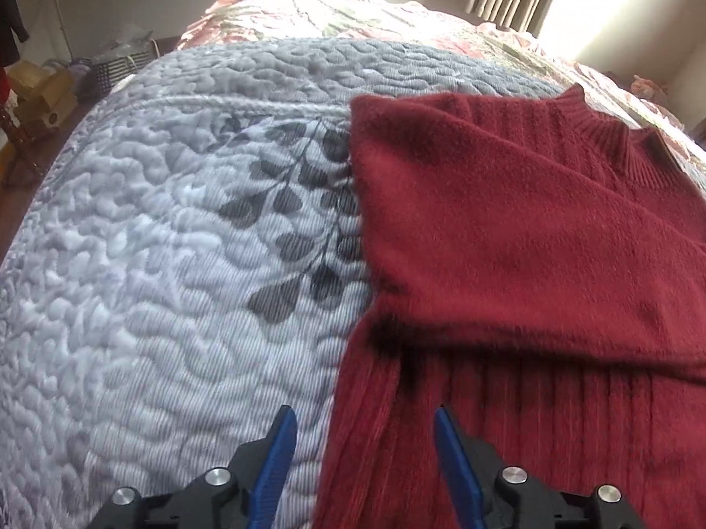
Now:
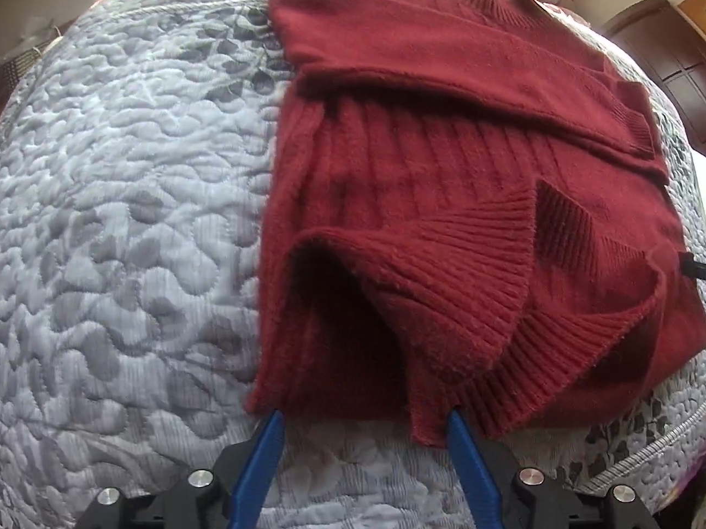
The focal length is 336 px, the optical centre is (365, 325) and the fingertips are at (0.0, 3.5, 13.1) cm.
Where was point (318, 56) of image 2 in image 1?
[404, 279]
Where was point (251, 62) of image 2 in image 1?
[316, 240]
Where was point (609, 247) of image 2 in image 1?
[668, 508]
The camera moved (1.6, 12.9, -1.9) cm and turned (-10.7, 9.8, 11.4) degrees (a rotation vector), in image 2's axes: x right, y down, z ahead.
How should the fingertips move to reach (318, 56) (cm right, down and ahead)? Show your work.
In image 1: (404, 279)
Lens distortion: too large to triangulate
Depth by eye ~ 17.0 cm
Right of the camera ~ -3.2 cm
Down from the camera ~ -18.1 cm
Offset = (right, down, depth) - fingertips = (-3.2, -18.1, 17.0) - (0.0, 3.5, 13.1) = (-3.2, -21.6, 3.9) cm
Between the fingers? no
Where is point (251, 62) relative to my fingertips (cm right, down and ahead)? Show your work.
In image 1: (316, 240)
Lens distortion: too large to triangulate
Depth by eye ~ 18.7 cm
Right of the camera ~ -8.8 cm
Down from the camera ~ -20.2 cm
Offset = (right, down, depth) - fingertips = (-8.8, -20.2, 18.7) - (0.0, 3.5, 13.1) = (-8.8, -23.7, 5.6) cm
Between the fingers? no
